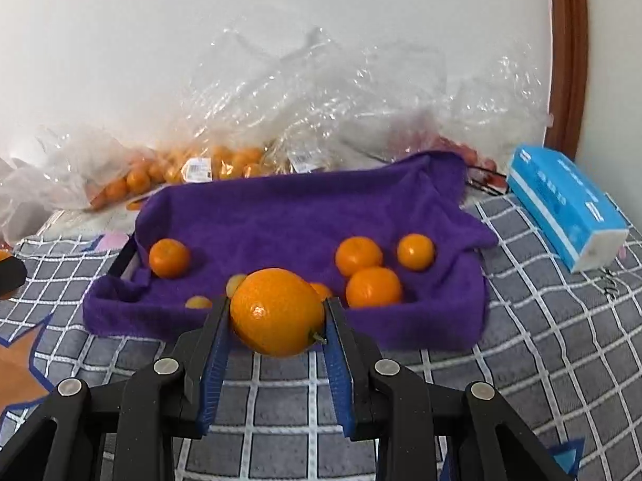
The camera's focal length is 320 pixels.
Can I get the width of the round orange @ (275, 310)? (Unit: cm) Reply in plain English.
Measured across, the round orange @ (275, 310) comes to 3.1 cm.
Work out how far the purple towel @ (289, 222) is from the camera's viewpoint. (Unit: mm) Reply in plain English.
The purple towel @ (289, 222) appears at a camera distance of 357 mm.
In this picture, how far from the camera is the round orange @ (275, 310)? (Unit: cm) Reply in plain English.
Relative to the camera, the round orange @ (275, 310) sits at a depth of 10.1 cm.
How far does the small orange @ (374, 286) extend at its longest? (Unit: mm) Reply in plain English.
At full length, the small orange @ (374, 286) measures close to 41 mm.
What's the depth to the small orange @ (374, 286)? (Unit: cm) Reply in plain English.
In this image, the depth of the small orange @ (374, 286) is roughly 22.3 cm.
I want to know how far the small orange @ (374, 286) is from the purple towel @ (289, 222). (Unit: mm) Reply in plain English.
Measured in 3D, the distance from the small orange @ (374, 286) to the purple towel @ (289, 222) is 152 mm.
